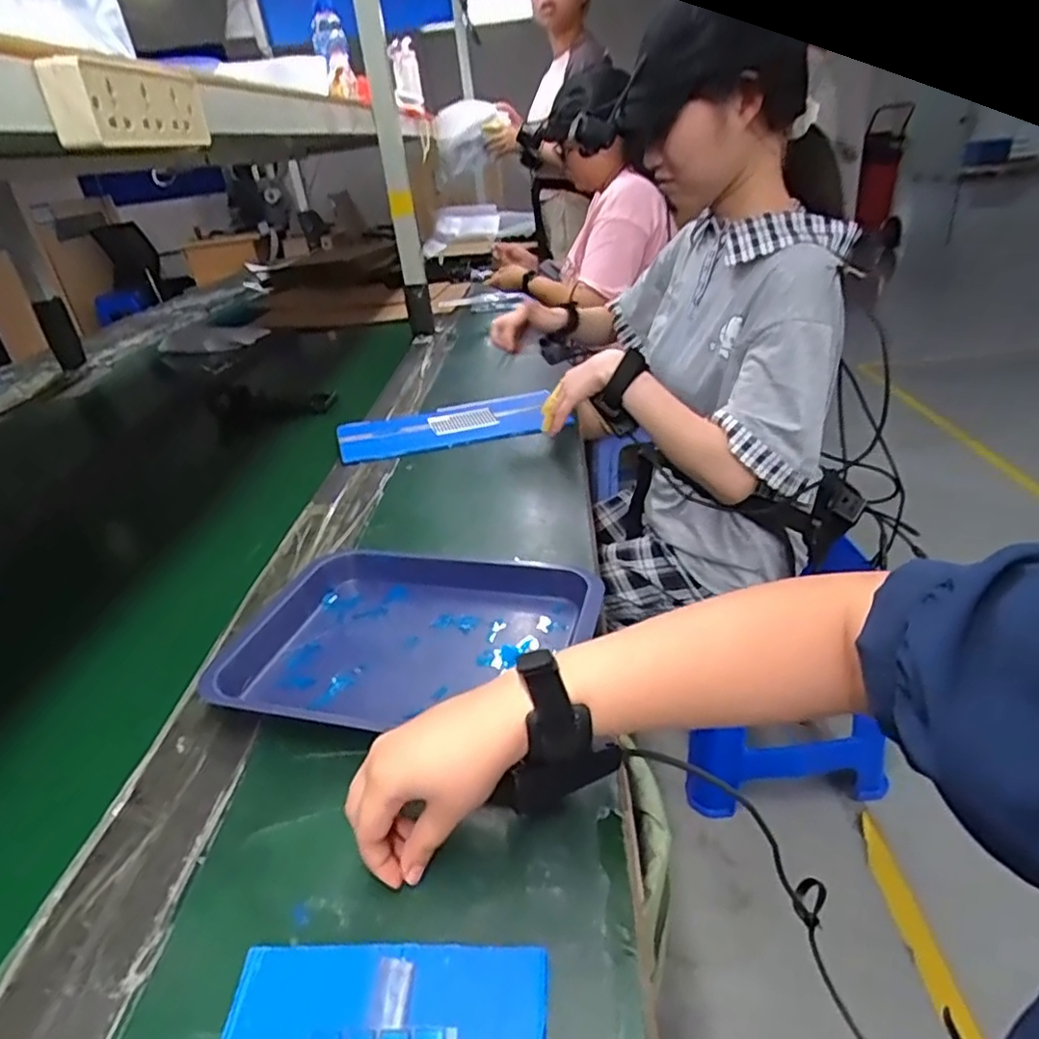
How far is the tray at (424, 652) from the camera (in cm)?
54.7
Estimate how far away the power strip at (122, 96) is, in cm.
50.0
